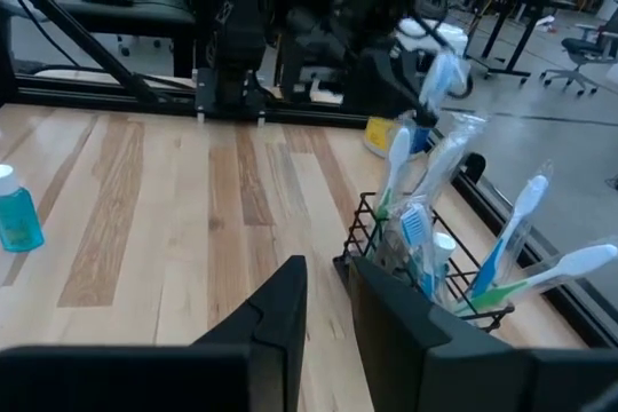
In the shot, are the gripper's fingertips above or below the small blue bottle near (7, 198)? below
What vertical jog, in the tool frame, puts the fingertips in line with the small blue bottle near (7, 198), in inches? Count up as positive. -2
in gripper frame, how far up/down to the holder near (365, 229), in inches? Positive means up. -4
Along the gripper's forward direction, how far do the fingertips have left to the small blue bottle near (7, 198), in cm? 22
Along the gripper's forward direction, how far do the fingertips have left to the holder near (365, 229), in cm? 25
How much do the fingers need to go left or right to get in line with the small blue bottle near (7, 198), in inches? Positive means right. -11
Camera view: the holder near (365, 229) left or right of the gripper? right
